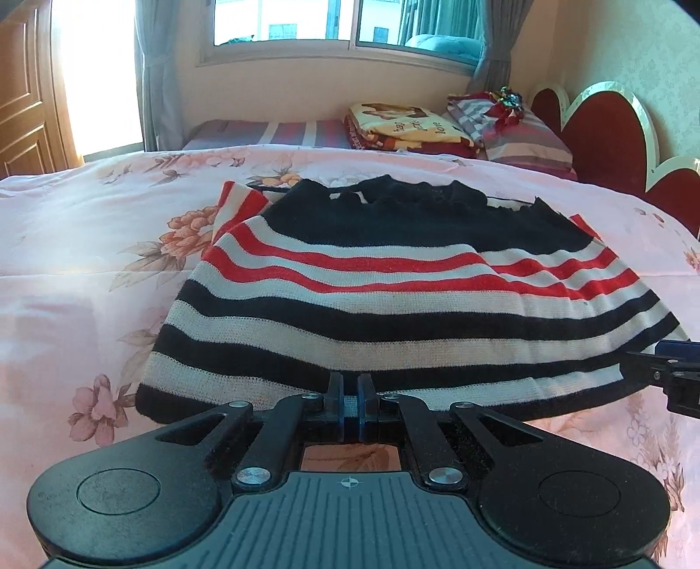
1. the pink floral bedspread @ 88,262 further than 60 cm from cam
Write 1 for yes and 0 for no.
0
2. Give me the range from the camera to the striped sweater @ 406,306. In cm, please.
roughly 20.1 cm
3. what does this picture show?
a black gripper is in front of a striped knit top laid out on a pink floral bedspread in a bedroom.
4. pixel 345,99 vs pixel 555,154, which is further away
pixel 345,99
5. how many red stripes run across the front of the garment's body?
two red stripes
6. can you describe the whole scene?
a knit top with black, red and pale stripes is spread out on a bed with a pink floral cover, with a black gripper in the foreground. behind it there's a window with grey curtains, and some folded bedding and a striped cushion or pillow lie below it. a wooden door stands on the left and a dark red headboard with pale curved trim is on the right.
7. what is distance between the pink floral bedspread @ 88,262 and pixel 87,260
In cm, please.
roughly 0.4 cm
